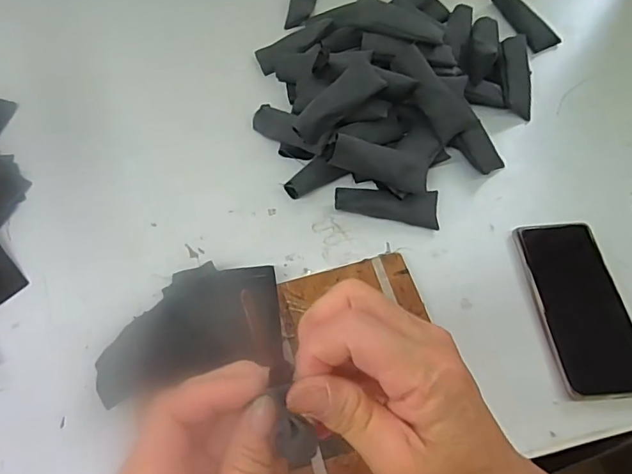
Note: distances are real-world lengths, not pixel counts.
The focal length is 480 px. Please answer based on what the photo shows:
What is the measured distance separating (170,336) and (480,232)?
32.3 centimetres

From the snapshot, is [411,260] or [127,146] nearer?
[411,260]

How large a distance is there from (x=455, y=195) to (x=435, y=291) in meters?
0.112

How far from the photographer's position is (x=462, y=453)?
0.185 m

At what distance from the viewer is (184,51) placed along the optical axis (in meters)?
0.612

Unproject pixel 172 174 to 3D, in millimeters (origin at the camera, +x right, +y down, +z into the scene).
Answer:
(-164, -71, 523)

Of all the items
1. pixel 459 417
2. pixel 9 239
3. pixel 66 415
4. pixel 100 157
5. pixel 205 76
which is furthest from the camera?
pixel 205 76

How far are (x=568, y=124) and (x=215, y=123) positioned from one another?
1.355ft

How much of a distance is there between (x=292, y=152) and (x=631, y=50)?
1.485ft

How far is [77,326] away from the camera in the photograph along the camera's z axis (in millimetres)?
446

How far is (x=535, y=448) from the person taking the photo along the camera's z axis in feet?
1.410

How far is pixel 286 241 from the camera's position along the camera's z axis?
1.626ft

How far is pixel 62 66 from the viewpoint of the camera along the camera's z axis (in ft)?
1.962

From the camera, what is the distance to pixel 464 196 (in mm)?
526

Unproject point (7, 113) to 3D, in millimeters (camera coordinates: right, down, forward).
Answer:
(-381, -153, 544)

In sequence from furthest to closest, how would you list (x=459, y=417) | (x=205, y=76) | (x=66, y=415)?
(x=205, y=76), (x=66, y=415), (x=459, y=417)

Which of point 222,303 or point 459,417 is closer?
point 459,417

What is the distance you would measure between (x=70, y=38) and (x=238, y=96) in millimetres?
270

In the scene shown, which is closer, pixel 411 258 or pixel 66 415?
pixel 66 415

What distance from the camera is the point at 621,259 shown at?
0.496 metres

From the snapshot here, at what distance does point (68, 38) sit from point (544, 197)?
2.094ft

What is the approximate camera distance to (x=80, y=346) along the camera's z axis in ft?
1.436

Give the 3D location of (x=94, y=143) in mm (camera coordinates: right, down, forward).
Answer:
(-266, -112, 541)
